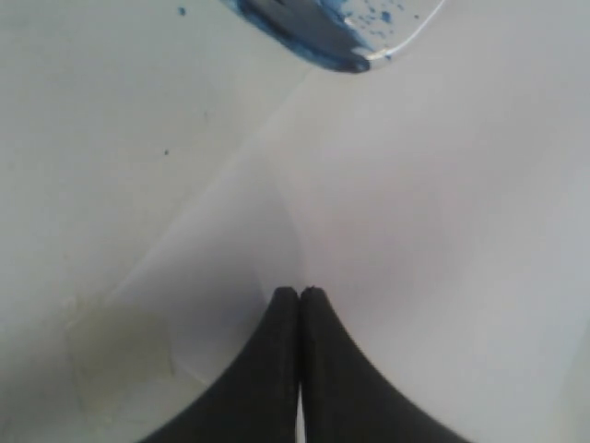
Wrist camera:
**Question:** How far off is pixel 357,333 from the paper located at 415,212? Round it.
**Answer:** 4 centimetres

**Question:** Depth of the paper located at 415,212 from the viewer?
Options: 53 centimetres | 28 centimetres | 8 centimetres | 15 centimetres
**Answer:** 15 centimetres

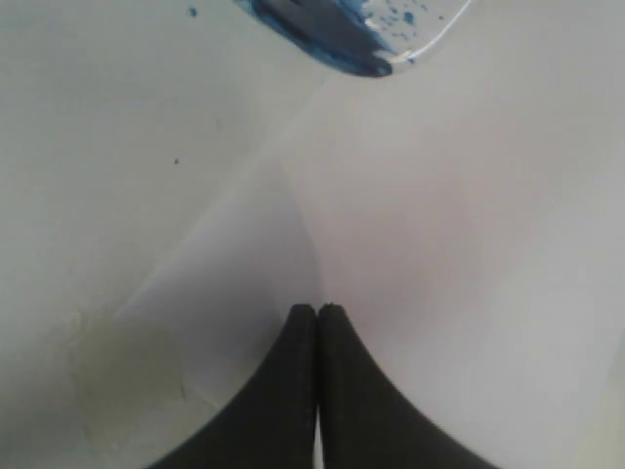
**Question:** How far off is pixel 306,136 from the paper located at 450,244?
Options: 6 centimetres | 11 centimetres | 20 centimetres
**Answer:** 6 centimetres

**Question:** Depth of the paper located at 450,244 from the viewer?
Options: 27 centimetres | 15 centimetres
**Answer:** 15 centimetres

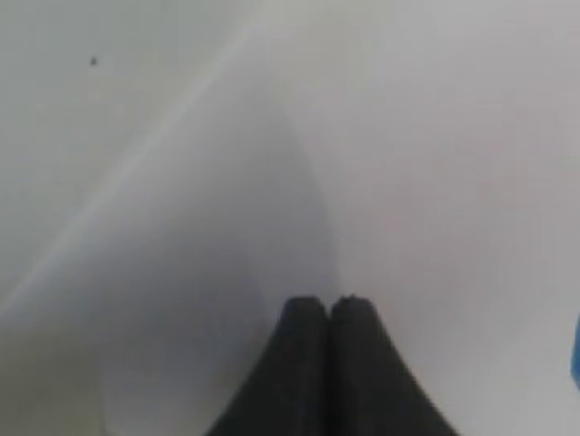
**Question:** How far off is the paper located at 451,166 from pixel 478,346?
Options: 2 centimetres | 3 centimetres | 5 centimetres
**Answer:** 3 centimetres

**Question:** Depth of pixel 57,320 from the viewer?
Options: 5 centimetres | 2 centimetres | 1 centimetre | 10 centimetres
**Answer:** 10 centimetres

